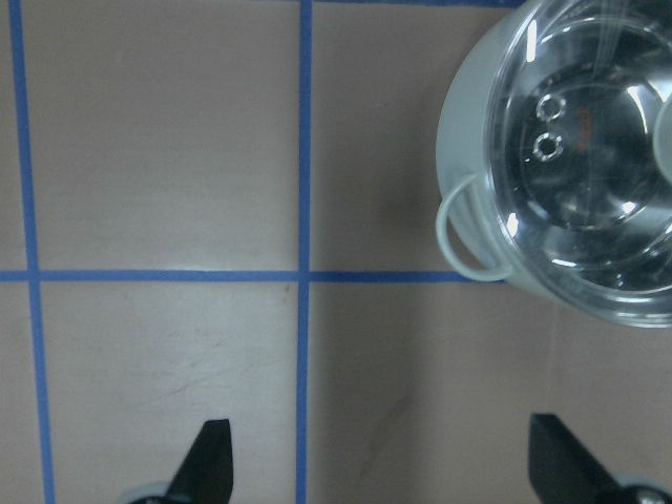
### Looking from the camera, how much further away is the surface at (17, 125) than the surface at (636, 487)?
30.7 cm

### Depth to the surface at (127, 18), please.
40.1 cm

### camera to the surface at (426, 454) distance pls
47.2 cm

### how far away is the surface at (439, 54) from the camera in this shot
41.6 cm

